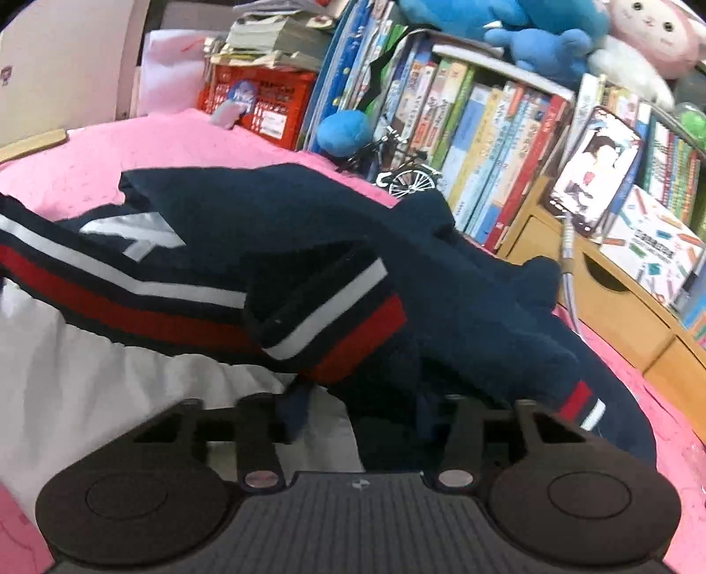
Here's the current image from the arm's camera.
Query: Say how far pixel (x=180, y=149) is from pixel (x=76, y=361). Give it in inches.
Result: I get 16.0 in.
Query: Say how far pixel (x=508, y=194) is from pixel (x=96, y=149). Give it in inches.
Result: I get 24.0 in.
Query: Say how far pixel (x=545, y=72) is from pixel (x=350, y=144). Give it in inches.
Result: I get 11.5 in.
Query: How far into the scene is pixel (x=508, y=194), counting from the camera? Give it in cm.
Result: 38.5 cm, roughly.
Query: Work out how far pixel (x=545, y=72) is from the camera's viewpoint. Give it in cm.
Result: Somewhere near 29.9 cm.
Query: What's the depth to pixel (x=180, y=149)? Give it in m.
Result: Close to 0.408 m.
